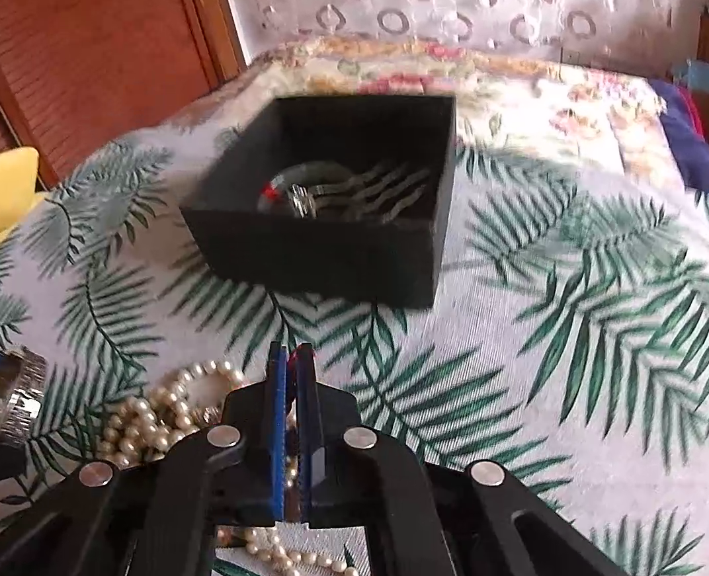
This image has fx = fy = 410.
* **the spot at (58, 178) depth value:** 76 cm
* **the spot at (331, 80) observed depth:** 107 cm
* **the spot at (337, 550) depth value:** 13 cm
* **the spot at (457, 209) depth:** 25 cm
